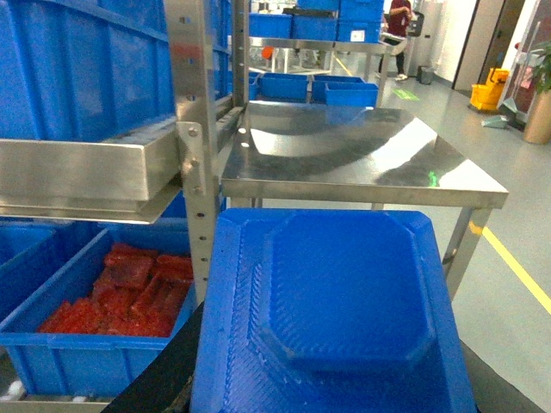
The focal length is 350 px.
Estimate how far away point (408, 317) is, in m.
0.061
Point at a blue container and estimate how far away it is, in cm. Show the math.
Location: (328, 317)
Edge pixels: (205, 311), (451, 311)
Span in the image = 451 - 205 = 246 px
Physical span ≈ 4.5 cm
Distance = focal length * physical span / span in the image = 350 * 4.5 / 246 = 6.4 cm
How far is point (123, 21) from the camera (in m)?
0.504
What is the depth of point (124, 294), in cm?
89.3
